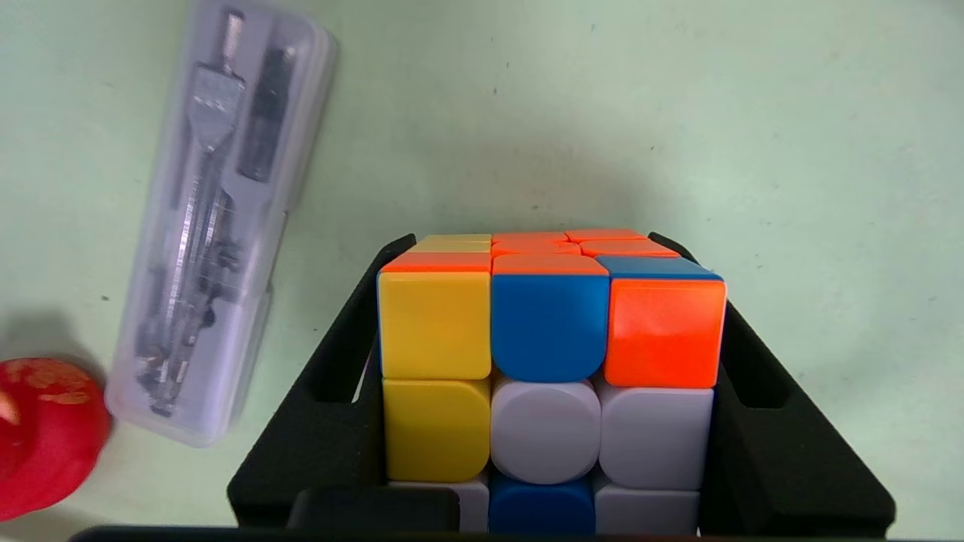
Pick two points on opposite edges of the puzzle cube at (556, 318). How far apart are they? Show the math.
Physical size ≈ 1.9 cm
Endpoints: (492, 318), (607, 318)
Apparent size = 607 - 492 = 115 px
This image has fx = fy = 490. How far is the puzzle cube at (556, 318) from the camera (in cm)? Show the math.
Depth = focal length · physical size / apparent size = 490 · 1.9 / 115 = 8.1 cm
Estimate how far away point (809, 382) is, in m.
0.143
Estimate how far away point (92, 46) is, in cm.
14.4
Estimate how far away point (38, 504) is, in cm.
14.4
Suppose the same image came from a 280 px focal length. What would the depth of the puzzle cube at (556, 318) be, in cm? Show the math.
Depth = focal length · physical size / apparent size = 280 · 1.9 / 115 = 4.6 cm
